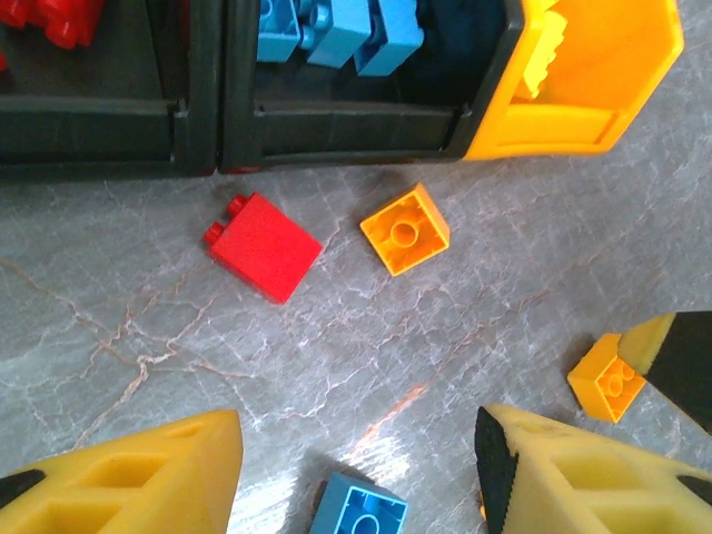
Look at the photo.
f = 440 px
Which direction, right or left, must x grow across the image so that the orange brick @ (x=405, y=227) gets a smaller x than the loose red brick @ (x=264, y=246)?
left
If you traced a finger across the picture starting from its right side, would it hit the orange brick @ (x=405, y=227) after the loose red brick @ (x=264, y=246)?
no
